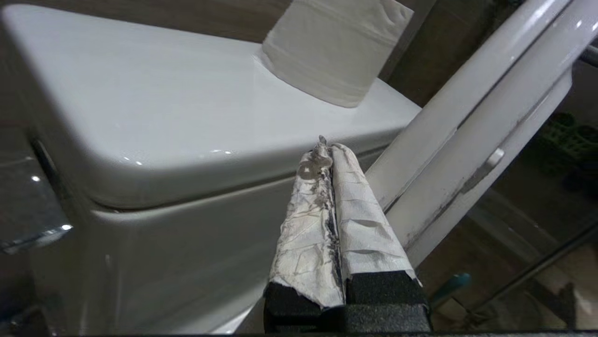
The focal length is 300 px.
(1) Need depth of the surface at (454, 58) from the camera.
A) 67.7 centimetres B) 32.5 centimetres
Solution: A
